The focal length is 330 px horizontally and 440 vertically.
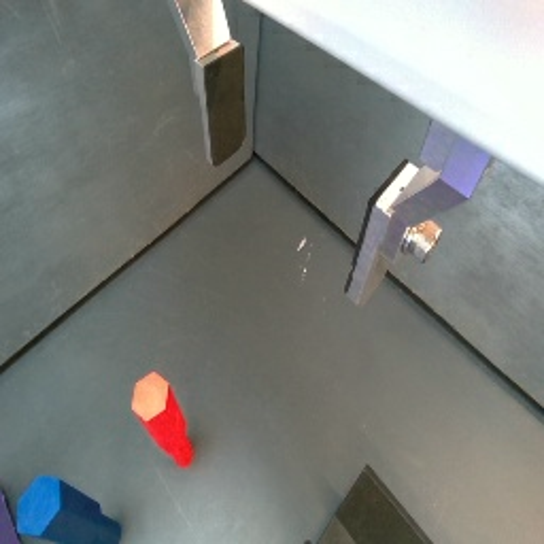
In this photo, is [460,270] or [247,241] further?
[247,241]

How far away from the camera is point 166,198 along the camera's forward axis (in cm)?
37.6

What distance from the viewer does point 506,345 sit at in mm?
296

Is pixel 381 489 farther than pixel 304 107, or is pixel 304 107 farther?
pixel 304 107

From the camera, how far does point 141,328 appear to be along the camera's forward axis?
1.079ft

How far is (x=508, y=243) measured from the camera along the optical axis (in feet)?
0.950

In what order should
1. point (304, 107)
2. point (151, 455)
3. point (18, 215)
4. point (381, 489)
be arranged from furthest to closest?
1. point (304, 107)
2. point (18, 215)
3. point (151, 455)
4. point (381, 489)

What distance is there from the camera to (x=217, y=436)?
28.1 cm

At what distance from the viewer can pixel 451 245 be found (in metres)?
0.317

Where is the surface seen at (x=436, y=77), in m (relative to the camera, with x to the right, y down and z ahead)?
(0.034, -0.029, 0.065)

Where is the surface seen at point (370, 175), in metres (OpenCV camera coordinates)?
(0.113, -0.080, 0.356)

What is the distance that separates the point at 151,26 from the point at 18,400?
1.013ft

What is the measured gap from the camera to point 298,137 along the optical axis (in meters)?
0.401

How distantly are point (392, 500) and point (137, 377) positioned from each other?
225 millimetres

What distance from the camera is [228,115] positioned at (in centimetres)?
15.2

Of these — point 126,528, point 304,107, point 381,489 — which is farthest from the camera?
point 304,107

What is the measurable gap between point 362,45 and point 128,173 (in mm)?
330

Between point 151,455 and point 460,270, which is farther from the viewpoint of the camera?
point 460,270

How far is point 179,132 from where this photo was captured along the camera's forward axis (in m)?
0.378

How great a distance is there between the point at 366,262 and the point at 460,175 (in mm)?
40

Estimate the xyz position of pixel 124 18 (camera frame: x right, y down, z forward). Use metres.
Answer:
(-0.147, -0.201, 0.344)

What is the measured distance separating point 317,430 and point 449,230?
189mm

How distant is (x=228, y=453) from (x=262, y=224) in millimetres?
196
